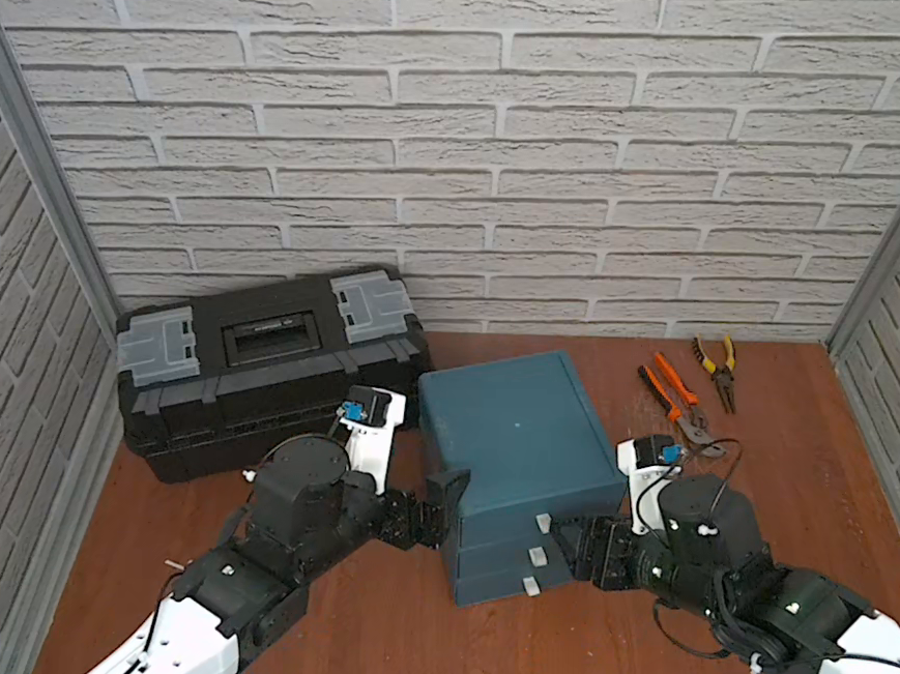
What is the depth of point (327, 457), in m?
0.59
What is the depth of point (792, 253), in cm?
114.3
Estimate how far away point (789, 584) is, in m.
0.58
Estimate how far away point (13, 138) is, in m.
0.96
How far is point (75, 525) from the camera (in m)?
1.04
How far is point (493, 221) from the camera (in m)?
1.10
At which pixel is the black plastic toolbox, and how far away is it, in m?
(225, 385), 0.942 m
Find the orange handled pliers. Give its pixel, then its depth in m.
(696, 429), 1.117 m
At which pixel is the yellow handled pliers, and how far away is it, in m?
(722, 373), 1.188 m
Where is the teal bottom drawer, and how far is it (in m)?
(525, 580), 0.923 m
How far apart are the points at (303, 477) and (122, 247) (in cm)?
74.7
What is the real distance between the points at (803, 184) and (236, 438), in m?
0.85
